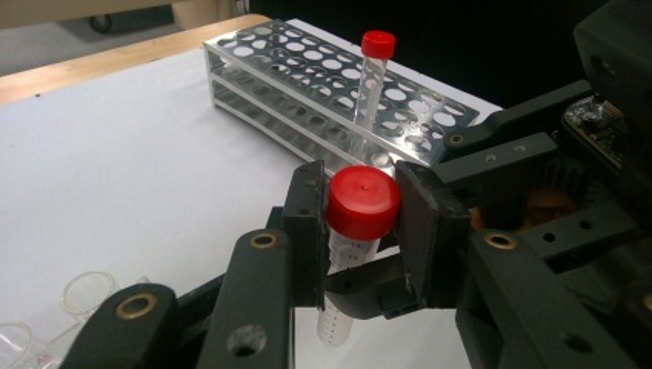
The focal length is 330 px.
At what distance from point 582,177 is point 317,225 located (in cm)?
9.3

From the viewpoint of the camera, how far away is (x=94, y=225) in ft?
0.804

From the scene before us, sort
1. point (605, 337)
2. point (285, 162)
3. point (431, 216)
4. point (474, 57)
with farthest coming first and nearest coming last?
point (474, 57) > point (285, 162) > point (431, 216) > point (605, 337)

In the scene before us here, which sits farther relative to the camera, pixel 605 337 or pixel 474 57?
pixel 474 57

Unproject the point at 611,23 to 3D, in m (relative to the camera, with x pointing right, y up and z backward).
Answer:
(0.086, 0.048, -0.100)

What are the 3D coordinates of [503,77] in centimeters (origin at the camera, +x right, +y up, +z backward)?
(49.2, 29.6, -91.8)

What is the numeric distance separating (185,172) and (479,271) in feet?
0.907

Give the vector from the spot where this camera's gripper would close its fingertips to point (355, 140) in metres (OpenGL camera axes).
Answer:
(0.014, 0.036, -0.150)

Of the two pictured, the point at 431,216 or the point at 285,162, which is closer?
the point at 431,216

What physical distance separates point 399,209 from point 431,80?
1.383ft

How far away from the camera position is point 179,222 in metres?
0.256

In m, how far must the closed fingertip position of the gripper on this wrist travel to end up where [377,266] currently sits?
0.026

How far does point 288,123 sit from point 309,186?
0.214 m

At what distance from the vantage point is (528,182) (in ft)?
0.418

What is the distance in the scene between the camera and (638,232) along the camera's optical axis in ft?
0.294

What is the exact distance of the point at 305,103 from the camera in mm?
272

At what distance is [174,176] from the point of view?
289 mm

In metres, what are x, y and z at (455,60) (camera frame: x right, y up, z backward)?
(0.387, 0.369, -0.988)

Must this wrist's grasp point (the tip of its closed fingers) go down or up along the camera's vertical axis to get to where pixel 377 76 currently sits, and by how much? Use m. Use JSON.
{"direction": "up", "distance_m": 0.076}

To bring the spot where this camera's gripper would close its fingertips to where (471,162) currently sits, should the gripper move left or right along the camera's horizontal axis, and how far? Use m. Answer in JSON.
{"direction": "right", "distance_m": 0.047}

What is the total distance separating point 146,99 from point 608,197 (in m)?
0.397

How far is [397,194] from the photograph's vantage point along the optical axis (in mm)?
102

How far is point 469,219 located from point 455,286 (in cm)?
1.8

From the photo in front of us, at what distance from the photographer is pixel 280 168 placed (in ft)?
1.019

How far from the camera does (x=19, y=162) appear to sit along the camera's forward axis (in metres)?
0.278

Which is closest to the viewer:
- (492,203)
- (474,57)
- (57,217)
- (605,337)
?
(605,337)

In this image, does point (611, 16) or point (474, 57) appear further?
point (474, 57)
